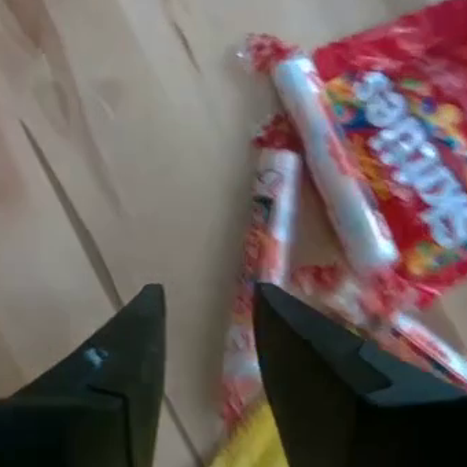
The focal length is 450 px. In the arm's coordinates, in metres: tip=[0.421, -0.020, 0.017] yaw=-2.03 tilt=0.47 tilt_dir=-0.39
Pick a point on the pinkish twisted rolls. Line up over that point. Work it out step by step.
Pinkish twisted rolls: pixel (324, 194)
Where the gripper would land: (216, 304)
Error right in the image ≈ 0.032 m
Error up in the image ≈ 0.033 m
Image right, in the arm's axes = (cos(yaw), sin(yaw)) = (cos(-2.03), sin(-2.03)) = (-0.443, -0.896)
Image up, in the arm's axes = (-sin(yaw), cos(yaw)) = (0.896, -0.443)
Move = error right × image right + error up × image up = 0.032 × (-0.443, -0.896) + 0.033 × (0.896, -0.443) = (0.015, -0.043) m
New position = tip + move = (0.421, -0.020) + (0.015, -0.043) = (0.436, -0.063) m
Length of the move = √(0.015² + (-0.043)²) = 0.046 m
Lined up to begin with (within 0.02 m)? 0.046 ≥ 0.02, so no
